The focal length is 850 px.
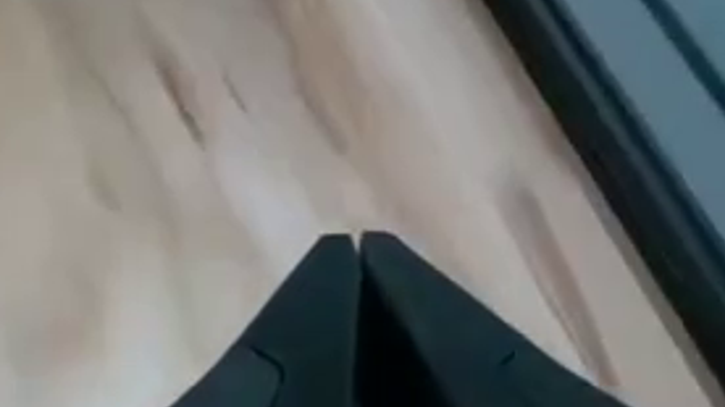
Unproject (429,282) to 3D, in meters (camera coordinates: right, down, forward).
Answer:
(0.007, 0.008, 0.091)

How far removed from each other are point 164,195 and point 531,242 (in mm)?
131

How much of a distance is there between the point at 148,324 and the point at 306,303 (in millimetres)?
168

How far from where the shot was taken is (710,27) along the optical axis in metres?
1.500

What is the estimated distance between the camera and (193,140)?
10.80 inches

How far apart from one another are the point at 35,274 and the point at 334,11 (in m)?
0.156

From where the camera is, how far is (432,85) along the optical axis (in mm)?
330

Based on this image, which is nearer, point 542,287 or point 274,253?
point 274,253

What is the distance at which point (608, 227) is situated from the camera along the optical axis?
1.086 ft

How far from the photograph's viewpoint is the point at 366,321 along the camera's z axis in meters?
0.084

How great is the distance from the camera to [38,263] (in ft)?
0.770

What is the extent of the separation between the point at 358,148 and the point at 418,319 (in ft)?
0.730

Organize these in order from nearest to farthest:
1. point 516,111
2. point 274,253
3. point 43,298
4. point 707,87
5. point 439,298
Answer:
point 439,298 → point 43,298 → point 274,253 → point 516,111 → point 707,87

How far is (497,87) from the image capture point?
1.132 feet

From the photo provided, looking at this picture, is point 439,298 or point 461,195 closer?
point 439,298

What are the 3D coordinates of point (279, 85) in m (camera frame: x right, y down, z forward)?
(-0.030, -0.042, 0.300)

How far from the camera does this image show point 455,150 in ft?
1.047

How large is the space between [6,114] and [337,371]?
21.5 centimetres

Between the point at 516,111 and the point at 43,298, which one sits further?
the point at 516,111

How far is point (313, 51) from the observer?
31.4 cm

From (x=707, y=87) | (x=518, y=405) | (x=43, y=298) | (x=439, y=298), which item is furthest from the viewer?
(x=707, y=87)

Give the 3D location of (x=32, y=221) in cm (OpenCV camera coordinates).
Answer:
(-9.5, 0.5, 24.0)

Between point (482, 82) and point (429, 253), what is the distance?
0.086 m
